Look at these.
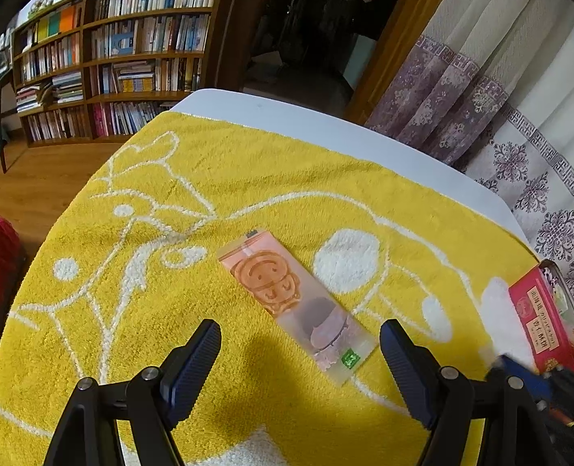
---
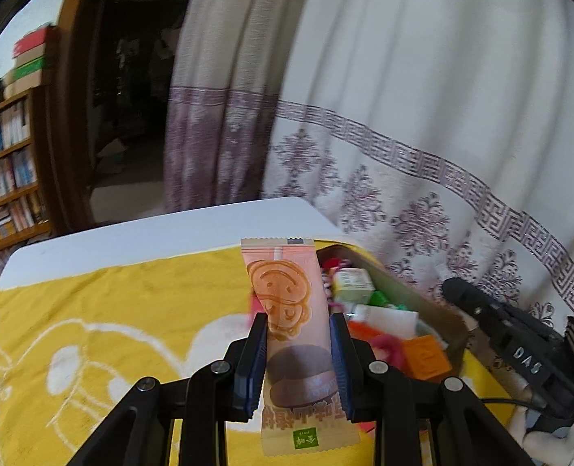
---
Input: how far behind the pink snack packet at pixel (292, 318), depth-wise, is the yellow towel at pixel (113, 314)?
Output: 14.9 cm
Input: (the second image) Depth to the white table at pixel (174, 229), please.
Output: 45.6 cm
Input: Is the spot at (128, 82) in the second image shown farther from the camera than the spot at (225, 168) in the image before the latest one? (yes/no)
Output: Yes
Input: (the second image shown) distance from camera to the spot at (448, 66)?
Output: 27.0 cm
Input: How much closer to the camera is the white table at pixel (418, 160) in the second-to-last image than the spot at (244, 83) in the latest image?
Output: 13.9 cm
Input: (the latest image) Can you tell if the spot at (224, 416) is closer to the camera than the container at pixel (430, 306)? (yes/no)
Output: Yes
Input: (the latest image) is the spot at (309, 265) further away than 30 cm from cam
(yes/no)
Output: No
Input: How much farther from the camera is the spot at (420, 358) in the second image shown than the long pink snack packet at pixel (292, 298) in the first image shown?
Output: 6.3 cm
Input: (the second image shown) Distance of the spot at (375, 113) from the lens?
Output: 39.2 cm
